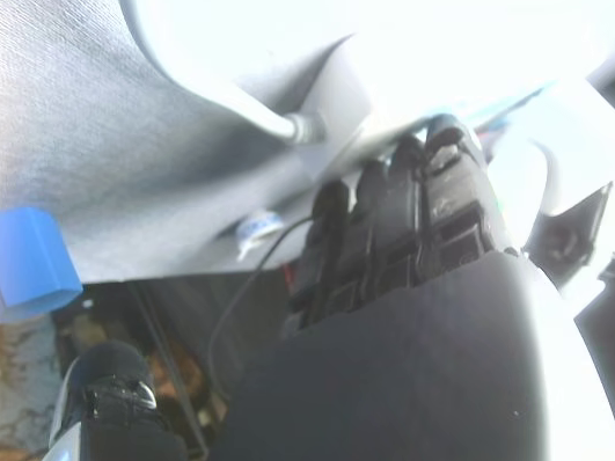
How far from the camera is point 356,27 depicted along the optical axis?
13.3 centimetres

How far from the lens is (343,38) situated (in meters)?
0.131

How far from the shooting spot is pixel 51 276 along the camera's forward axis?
0.146 m

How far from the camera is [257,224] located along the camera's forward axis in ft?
1.036

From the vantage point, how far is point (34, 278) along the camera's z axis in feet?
0.469
